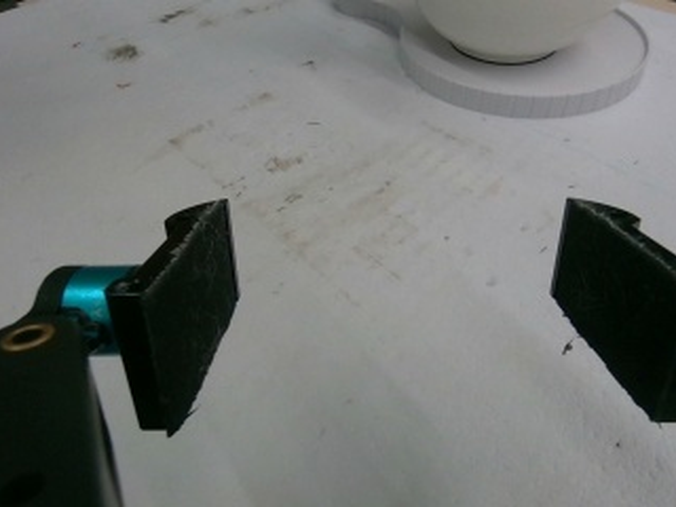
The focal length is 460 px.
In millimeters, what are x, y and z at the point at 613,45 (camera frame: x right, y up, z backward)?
(185, 140, -298)

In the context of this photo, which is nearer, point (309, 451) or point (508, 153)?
point (309, 451)

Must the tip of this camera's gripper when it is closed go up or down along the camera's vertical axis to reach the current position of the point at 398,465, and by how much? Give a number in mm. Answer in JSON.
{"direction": "down", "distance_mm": 65}

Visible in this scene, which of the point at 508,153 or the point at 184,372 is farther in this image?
the point at 508,153

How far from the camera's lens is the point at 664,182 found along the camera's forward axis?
0.227 meters

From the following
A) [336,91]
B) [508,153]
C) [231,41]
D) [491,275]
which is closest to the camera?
[491,275]

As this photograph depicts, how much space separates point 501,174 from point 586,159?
0.161 ft

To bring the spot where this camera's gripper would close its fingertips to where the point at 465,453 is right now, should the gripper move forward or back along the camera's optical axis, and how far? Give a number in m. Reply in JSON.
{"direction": "forward", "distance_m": 0.042}

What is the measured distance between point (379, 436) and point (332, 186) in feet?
0.438

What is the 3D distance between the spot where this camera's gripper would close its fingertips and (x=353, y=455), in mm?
78

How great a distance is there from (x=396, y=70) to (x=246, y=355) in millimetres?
231

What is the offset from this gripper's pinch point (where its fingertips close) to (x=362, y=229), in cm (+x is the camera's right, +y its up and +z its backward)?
(-0.2, 1.8, -11.4)

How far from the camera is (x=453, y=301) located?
19.4 centimetres

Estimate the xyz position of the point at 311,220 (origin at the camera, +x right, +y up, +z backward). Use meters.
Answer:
(-0.013, 0.017, -0.233)

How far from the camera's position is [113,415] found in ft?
0.578

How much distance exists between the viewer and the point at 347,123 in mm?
285

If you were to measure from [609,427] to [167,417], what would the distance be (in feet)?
0.482

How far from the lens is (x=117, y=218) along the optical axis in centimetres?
24.7

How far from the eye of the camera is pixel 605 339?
3.57 inches

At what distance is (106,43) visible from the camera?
391 millimetres

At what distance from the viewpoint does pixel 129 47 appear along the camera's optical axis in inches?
15.02

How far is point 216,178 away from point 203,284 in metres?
0.178

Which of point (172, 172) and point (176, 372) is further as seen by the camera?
point (172, 172)

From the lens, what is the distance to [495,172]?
244 mm

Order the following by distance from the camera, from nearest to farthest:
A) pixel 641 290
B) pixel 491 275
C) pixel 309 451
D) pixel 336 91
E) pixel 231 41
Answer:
pixel 641 290, pixel 309 451, pixel 491 275, pixel 336 91, pixel 231 41

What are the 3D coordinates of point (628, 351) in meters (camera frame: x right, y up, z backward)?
(0.055, -0.019, -0.084)

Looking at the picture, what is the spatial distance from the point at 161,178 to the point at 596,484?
0.820ft
